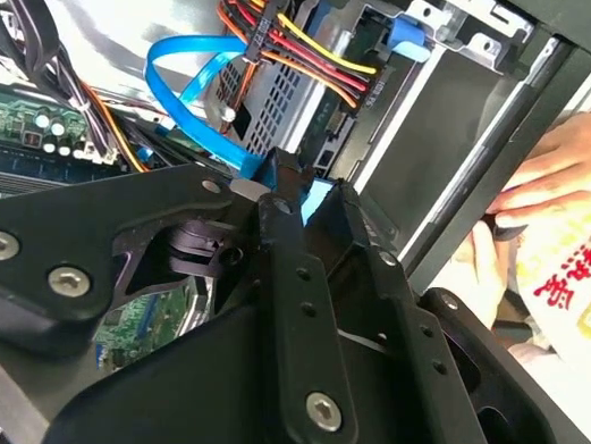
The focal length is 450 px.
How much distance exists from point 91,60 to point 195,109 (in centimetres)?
7.3

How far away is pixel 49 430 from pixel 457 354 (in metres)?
0.088

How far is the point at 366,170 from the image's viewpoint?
0.694 feet

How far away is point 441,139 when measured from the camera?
0.790ft

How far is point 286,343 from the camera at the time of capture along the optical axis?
0.234 ft

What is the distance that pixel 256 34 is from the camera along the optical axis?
164 millimetres

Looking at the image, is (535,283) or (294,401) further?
(535,283)

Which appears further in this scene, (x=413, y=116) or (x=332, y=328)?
(x=413, y=116)

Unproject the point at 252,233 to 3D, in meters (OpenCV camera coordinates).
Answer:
(-0.011, 0.003, 0.110)

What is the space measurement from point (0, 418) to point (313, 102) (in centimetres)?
15.7

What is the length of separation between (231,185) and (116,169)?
0.707ft

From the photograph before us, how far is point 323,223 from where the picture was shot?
0.146 metres

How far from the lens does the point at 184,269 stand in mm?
105

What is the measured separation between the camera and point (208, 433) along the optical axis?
0.060 m

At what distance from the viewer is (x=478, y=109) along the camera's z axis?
21.8cm

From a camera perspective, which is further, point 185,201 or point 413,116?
point 413,116

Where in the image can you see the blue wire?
(187, 44)

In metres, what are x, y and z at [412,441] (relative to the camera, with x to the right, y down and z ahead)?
(0.019, 0.035, 0.072)
